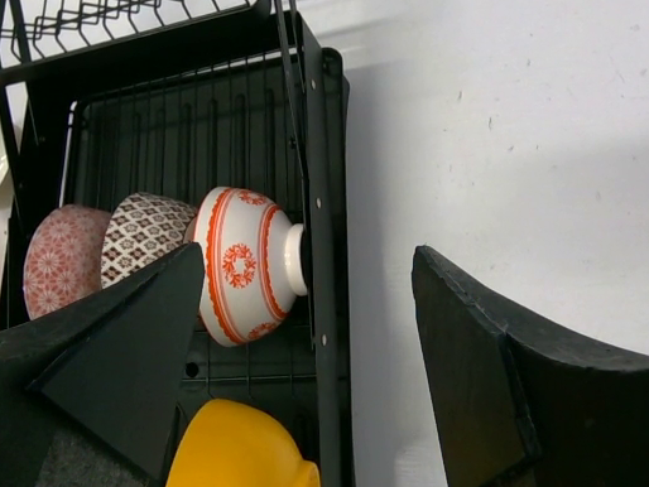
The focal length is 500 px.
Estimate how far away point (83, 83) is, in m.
0.478
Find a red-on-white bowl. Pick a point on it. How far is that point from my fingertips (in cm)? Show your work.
Where the fingertips would meet: pixel (304, 256), depth ≈ 14.9 cm
Red-on-white bowl: pixel (249, 241), depth ≈ 31.5 cm
Forward = object depth - fingertip depth = 31.5 - 14.9 = 16.6 cm
Right of the fingertips ≈ -4.1 cm
Down from the fingertips ≈ 1.1 cm
Distance = √(forward² + right² + down²) = √(16.6² + (-4.1)² + 1.1²) = 17.1 cm
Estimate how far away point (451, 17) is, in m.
0.458
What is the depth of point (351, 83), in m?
0.476
